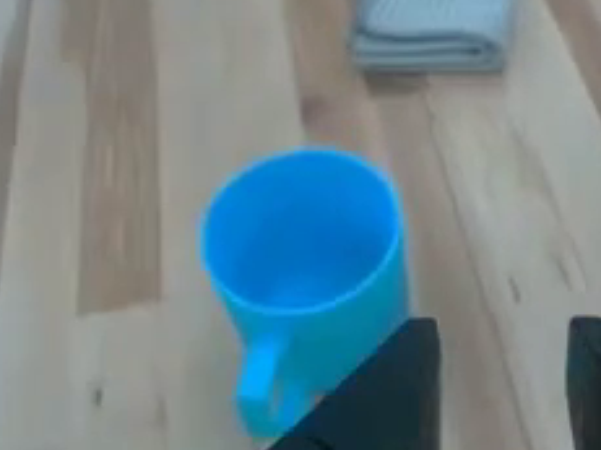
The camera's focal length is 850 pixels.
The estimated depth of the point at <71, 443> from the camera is 42 centimetres.
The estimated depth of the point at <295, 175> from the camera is 39 centimetres.
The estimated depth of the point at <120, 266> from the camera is 48 centimetres.
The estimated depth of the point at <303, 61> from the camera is 56 centimetres.
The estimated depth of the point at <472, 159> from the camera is 48 centimetres.
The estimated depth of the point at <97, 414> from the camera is 43 centimetres.
